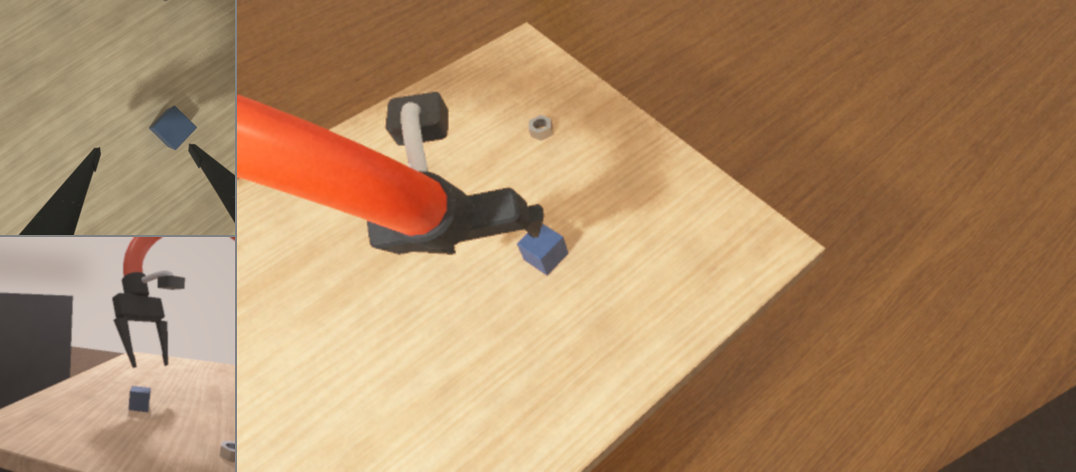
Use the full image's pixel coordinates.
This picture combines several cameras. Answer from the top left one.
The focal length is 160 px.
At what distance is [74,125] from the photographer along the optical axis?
0.25m

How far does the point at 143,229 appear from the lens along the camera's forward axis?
22.8 centimetres

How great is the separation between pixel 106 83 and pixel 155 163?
5.56 inches

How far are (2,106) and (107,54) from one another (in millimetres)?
176

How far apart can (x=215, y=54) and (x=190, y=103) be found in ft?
0.29

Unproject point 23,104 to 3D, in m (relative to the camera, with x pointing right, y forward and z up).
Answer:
(-0.139, 0.253, 0.019)

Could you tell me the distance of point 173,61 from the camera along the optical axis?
24.6 cm

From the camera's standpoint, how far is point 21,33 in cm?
26.2

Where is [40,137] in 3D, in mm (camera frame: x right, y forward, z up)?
(-113, 248, -29)

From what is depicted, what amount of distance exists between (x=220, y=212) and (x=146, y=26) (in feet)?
1.00

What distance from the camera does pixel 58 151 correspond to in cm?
24.4

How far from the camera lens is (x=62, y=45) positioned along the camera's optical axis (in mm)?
257

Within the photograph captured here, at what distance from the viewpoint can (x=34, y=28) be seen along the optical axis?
26.2 cm

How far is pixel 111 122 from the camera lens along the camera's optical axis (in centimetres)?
24.3
